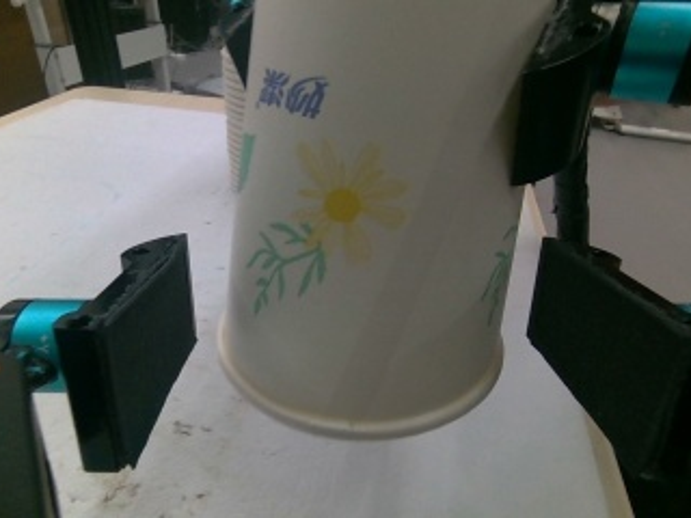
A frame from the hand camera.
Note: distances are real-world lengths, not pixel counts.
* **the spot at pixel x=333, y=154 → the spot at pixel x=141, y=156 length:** 386 mm.
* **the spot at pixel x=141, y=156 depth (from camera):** 412 mm.
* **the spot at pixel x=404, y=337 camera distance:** 91 mm.
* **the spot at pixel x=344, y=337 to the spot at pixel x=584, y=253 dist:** 49 mm.
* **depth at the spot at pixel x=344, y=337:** 91 mm.
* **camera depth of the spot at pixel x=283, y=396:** 97 mm.
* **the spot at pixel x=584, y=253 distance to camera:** 93 mm.
